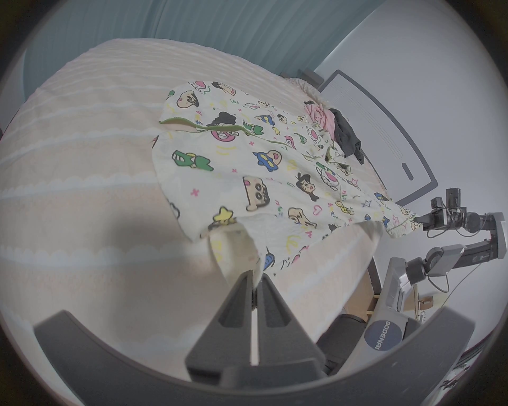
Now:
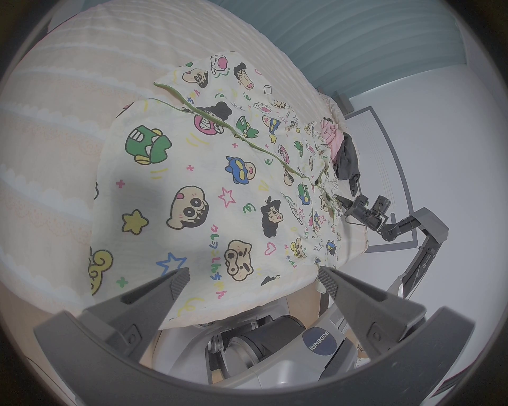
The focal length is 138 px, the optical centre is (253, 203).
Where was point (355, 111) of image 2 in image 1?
[326, 80]
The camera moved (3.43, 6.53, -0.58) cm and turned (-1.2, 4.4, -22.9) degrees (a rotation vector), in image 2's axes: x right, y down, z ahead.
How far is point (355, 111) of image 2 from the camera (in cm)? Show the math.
In image 1: (326, 80)
Lens distortion: too large to triangulate
Estimated depth ≈ 121.3 cm
